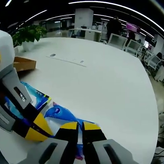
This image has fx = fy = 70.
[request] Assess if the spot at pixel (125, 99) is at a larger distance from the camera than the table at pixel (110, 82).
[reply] No
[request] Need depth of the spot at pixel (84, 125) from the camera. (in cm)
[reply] ~8.5 cm
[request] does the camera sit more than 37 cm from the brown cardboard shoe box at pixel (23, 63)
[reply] No
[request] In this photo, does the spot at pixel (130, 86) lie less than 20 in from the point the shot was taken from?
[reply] Yes
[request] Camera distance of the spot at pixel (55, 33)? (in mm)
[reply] ~4392 mm
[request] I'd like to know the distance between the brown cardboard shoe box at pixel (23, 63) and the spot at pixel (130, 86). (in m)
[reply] ~0.485 m
